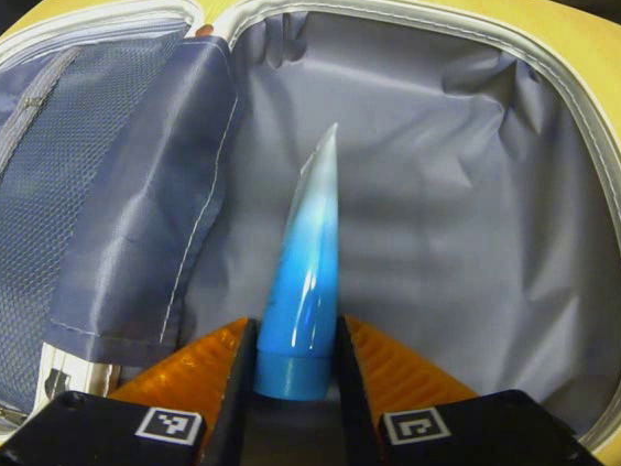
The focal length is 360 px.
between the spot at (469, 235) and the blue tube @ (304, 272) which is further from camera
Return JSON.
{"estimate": "spot at (469, 235)"}
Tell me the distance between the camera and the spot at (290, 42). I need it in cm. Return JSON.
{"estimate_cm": 18.7}
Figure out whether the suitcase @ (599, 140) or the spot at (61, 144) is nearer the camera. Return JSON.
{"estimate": "suitcase @ (599, 140)"}
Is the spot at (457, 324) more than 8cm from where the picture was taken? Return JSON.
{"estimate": true}
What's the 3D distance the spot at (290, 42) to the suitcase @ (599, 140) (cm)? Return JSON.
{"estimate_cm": 19.1}
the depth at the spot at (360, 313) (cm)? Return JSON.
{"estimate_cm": 15.9}
